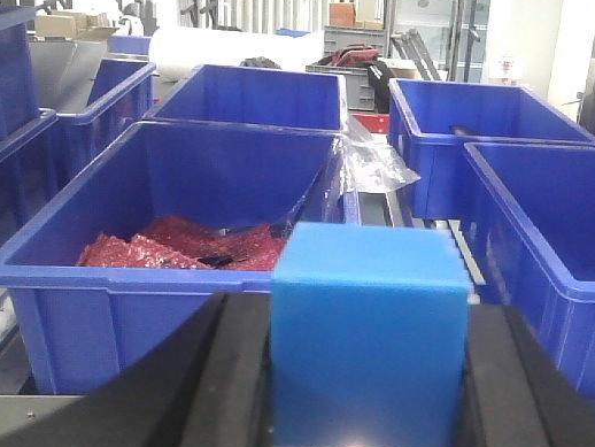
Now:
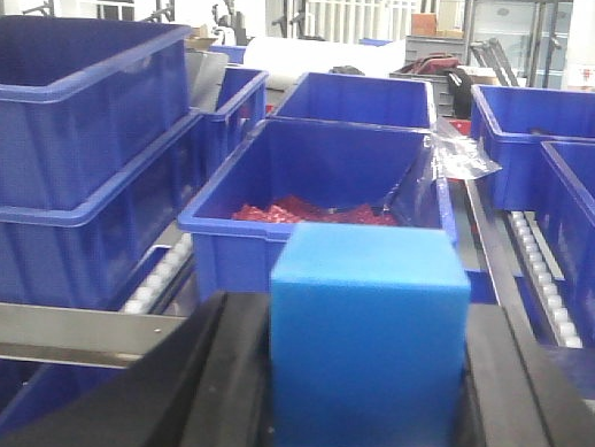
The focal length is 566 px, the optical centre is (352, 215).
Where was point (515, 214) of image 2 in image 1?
[438, 223]
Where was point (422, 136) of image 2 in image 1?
[331, 139]
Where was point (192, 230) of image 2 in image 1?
[5, 284]
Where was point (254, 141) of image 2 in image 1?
[120, 151]
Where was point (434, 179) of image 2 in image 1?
[342, 194]
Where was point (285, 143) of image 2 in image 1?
[167, 150]
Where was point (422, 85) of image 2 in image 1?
[334, 79]
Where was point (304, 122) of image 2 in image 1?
[190, 125]
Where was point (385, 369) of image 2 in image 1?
moved
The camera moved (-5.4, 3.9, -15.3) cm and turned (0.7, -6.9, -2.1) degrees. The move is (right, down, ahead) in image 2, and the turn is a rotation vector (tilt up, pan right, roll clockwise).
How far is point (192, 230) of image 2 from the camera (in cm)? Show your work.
Same point in image 1: (5, 284)
Lens distortion: small
Without the rotation = (5, 284) rotated by (-0.7, 6.9, 2.1) degrees = (90, 276)
Parallax in x = 90 - 192 = -102 px
Pixels from centre = 90 - 352 = -262 px
Depth = (focal length × move right - pixels from centre × move ahead) / parallax = (566 × (-5.4) - (-262) × (-15.3)) / (-102) = (-3056.4 - 4008.6) / (-102) = -7065 / (-102) = 69.3 cm
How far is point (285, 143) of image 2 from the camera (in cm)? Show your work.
Same point in image 1: (167, 150)
Lens distortion: small
Without the rotation = (167, 150) rotated by (-0.7, 6.9, 2.1) degrees = (242, 154)
Parallax in x = 242 - 285 = -43 px
Pixels from centre = 242 - 352 = -110 px
Depth = (focal length × move right - pixels from centre × move ahead) / parallax = (566 × (-5.4) - (-110) × (-15.3)) / (-43) = (-3056.4 - 1683) / (-43) = -4739.4 / (-43) = 110.2 cm
